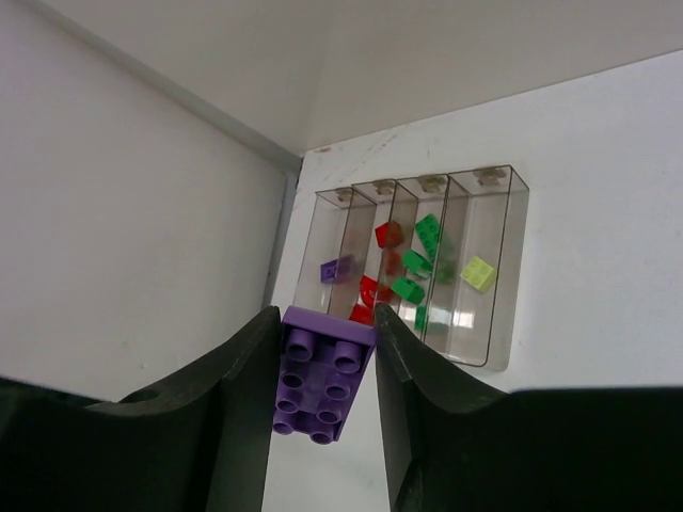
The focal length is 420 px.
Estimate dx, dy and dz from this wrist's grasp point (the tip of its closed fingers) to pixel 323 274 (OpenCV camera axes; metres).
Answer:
(-0.026, 0.006, 0.530)

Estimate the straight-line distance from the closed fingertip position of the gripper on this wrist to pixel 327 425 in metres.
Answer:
0.050

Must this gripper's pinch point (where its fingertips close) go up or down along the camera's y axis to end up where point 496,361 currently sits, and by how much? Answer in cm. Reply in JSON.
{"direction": "down", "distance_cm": 9.7}

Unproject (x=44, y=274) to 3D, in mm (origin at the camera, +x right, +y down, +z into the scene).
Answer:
(-420, 22, 585)

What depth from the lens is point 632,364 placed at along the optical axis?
0.396m

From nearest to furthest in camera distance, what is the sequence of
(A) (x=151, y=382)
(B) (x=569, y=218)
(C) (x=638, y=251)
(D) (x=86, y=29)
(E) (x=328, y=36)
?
1. (C) (x=638, y=251)
2. (B) (x=569, y=218)
3. (E) (x=328, y=36)
4. (D) (x=86, y=29)
5. (A) (x=151, y=382)

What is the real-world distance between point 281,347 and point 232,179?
0.760 metres

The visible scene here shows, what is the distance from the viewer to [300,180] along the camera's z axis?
830 millimetres

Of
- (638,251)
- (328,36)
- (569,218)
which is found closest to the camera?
(638,251)

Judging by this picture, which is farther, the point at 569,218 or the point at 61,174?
the point at 61,174

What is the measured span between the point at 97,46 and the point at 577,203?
0.710 metres

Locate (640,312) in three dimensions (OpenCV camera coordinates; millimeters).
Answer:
(288, 51, 403)

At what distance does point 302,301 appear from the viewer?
71.6cm

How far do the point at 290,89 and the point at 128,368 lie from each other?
1.674 ft

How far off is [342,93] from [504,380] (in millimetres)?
456

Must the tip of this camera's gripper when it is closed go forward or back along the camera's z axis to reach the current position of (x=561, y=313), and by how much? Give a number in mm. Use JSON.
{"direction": "forward", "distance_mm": 300}

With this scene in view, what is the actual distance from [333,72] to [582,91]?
319 mm

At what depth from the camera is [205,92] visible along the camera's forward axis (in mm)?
696

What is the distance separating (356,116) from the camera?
2.271 ft

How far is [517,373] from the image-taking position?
461 mm

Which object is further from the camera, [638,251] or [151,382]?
[151,382]

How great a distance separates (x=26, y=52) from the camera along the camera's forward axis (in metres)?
0.581

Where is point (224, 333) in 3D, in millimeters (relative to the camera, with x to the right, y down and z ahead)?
(-230, 144, 815)

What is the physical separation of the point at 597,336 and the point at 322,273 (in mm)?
395

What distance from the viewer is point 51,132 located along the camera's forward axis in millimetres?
599

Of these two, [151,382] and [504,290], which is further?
[151,382]

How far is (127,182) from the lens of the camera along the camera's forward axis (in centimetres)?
68.1
